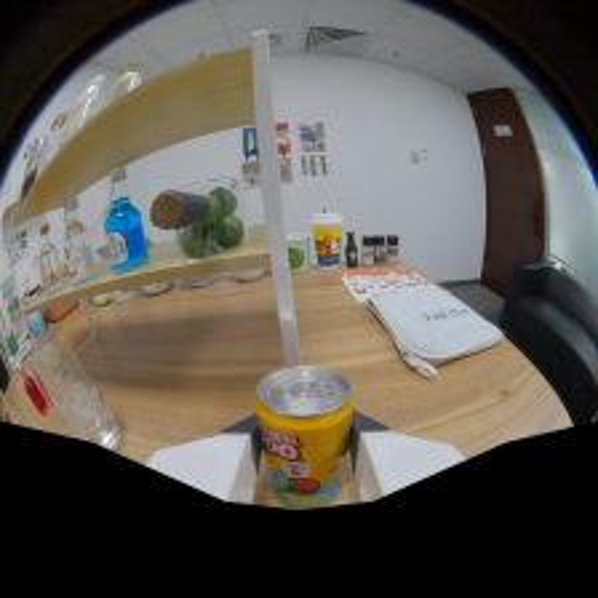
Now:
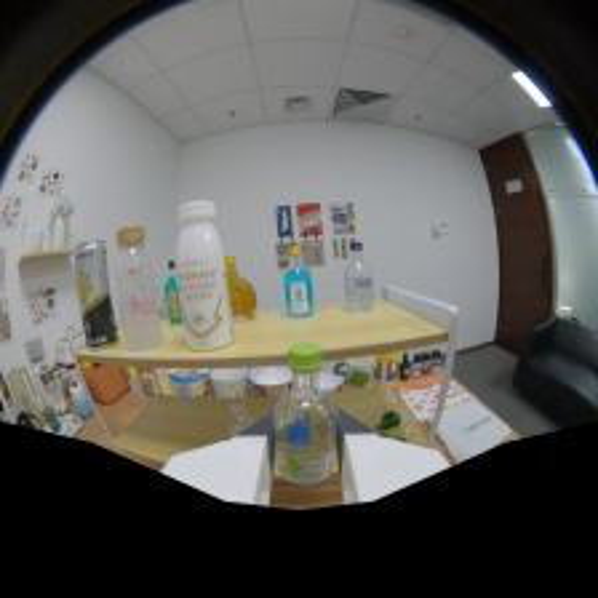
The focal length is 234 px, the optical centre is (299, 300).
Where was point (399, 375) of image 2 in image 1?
[345, 261]
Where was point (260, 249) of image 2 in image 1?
[225, 170]
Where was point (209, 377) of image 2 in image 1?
hidden
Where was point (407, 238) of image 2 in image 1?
[382, 159]
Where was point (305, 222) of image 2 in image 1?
[272, 141]
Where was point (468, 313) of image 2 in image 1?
[451, 244]
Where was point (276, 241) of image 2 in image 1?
[241, 160]
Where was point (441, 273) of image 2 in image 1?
[421, 198]
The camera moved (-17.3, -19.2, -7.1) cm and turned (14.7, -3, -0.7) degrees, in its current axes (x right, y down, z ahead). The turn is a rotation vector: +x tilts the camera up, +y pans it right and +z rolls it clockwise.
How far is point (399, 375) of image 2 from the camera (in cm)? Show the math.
Same point in image 1: (345, 261)
Lens distortion: too large to triangulate
Depth by eye ≈ 70.5 cm
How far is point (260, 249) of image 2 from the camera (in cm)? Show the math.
Same point in image 1: (225, 170)
Lens distortion: too large to triangulate
Depth by eye ≈ 198.1 cm
